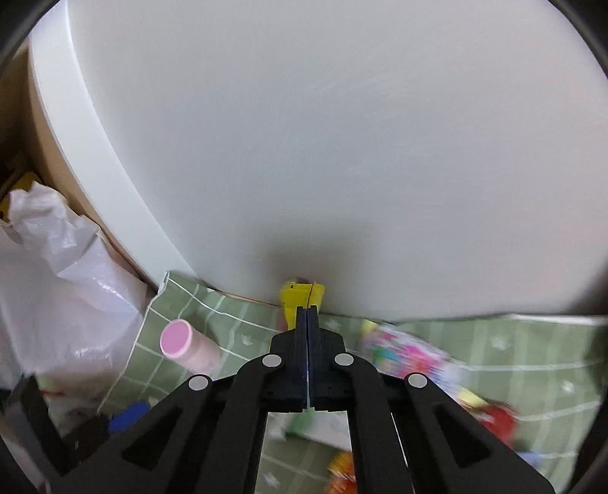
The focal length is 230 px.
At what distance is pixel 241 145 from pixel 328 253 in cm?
12.1

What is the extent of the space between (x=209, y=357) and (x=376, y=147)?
0.897 feet

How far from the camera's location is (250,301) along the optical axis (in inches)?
12.31

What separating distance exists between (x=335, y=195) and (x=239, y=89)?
0.102 metres

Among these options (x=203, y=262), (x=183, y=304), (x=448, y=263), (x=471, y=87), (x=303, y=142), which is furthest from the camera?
(x=203, y=262)

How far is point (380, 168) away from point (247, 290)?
255 mm

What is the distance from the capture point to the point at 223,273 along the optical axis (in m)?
0.321

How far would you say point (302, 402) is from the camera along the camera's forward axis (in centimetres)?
6.2

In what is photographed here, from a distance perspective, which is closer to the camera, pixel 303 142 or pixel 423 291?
pixel 303 142

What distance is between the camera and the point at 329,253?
0.705 feet

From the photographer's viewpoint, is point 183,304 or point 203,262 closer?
point 183,304

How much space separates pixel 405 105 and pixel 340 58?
4.3cm

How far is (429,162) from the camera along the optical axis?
118 millimetres

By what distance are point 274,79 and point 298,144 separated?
0.048m

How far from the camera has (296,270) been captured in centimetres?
25.5

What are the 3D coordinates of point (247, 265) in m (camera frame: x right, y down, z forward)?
(-0.071, 0.013, 0.285)

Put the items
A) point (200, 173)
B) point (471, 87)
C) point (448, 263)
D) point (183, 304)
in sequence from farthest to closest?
point (183, 304), point (200, 173), point (448, 263), point (471, 87)

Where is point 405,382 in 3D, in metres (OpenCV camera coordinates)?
(0.033, 0.041, 0.063)

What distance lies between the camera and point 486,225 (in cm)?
12.8

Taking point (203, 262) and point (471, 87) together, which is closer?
point (471, 87)

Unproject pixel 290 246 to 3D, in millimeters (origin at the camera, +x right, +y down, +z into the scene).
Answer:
(-14, -9, 228)

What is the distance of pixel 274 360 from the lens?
0.075 meters

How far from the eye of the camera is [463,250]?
0.152m
